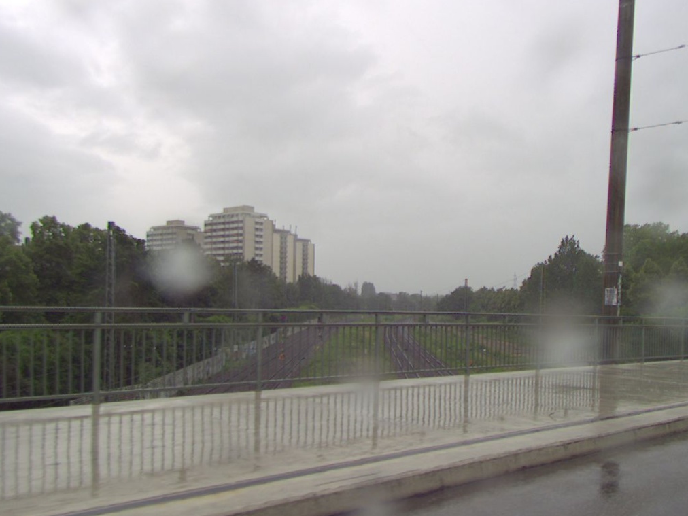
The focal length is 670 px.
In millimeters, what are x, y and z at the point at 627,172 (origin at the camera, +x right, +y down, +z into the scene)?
(7288, -2095, 17395)

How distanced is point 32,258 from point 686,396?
235ft

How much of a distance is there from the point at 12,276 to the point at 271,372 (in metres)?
60.8

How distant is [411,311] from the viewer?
39.5ft

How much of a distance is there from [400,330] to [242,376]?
10.9 feet

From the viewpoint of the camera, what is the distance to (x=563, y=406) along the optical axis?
9038 millimetres

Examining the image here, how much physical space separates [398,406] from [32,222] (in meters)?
72.6

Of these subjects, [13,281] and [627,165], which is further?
[13,281]

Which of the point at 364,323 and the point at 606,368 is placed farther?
the point at 606,368

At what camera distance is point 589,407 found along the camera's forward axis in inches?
353

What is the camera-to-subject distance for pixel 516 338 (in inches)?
552

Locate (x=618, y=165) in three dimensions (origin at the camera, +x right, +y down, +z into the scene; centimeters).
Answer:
(706, -226, 1740)

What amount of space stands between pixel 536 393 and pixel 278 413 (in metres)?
4.45

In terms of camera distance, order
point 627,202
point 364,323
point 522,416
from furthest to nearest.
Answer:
1. point 627,202
2. point 364,323
3. point 522,416

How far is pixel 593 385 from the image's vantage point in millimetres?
11760

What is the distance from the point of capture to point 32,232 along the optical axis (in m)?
73.3

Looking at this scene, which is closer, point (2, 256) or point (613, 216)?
point (613, 216)

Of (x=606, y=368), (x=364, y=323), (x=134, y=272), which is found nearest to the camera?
(x=364, y=323)

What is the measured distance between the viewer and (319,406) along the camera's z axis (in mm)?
8563

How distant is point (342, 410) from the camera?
8214 millimetres

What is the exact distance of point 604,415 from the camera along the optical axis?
851 centimetres

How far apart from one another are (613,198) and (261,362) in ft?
37.5

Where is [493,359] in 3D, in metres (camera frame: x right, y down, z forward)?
(3.01, 1.97, 13.40)
